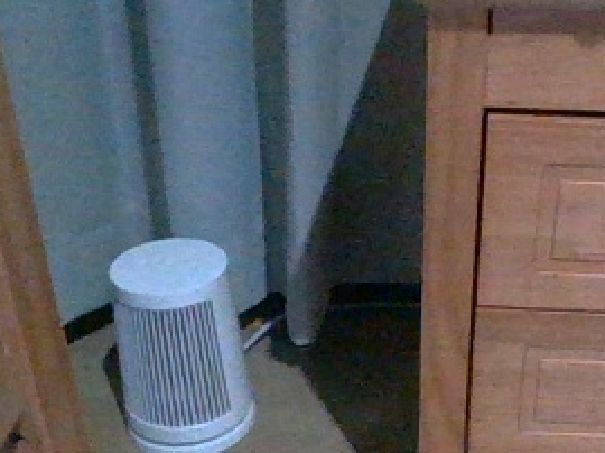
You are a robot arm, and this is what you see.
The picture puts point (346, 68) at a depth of 92.0 centimeters.
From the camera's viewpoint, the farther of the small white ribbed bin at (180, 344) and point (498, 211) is the small white ribbed bin at (180, 344).
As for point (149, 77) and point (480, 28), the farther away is point (149, 77).
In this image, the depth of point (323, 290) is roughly 99.7 centimeters.
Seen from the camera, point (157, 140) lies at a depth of 94.7 centimeters.
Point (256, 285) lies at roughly 99.6 centimeters from the camera.
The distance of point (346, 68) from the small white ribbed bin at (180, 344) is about 31.7 centimeters.
